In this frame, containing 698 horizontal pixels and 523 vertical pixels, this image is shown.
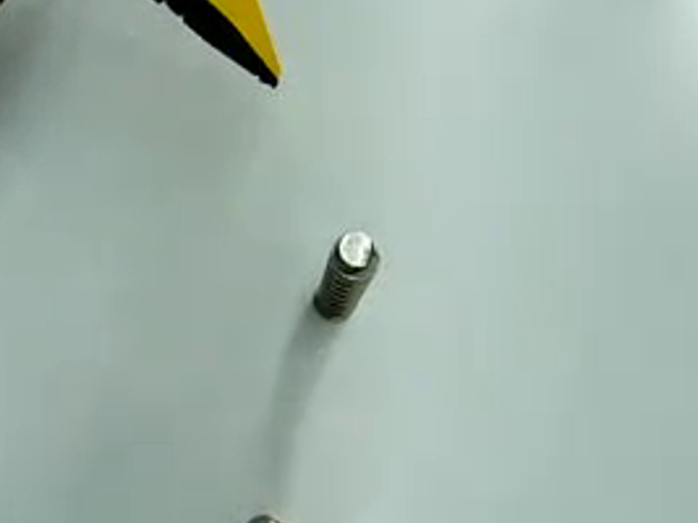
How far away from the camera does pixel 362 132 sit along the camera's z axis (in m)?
0.254

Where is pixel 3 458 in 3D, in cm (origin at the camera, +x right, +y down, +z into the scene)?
(-13.7, 7.8, 18.1)

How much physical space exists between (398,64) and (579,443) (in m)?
0.199

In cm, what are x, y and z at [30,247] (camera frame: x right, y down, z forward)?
(-13.7, -0.9, 21.3)

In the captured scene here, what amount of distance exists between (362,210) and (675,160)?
0.200 meters

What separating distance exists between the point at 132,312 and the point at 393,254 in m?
0.111

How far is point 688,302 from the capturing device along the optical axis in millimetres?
255

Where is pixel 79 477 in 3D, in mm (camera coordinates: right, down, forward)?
(-103, 83, 185)

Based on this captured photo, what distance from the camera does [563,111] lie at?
0.280 m

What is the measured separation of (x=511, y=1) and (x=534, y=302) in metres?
0.190

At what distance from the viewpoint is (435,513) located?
202mm

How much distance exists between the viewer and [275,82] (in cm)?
20.4

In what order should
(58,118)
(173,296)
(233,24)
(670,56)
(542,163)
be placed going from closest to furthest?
1. (233,24)
2. (173,296)
3. (58,118)
4. (542,163)
5. (670,56)

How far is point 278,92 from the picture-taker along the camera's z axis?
0.839 feet

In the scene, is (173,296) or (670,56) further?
(670,56)

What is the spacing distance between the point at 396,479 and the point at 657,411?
5.35 inches

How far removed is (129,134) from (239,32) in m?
0.082

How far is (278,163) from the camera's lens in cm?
24.2

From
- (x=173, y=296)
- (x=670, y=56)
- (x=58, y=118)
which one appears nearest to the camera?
(x=173, y=296)

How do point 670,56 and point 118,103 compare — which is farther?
point 670,56

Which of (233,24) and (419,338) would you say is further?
(419,338)

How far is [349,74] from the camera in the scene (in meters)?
0.266

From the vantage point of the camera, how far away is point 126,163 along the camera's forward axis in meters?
0.232
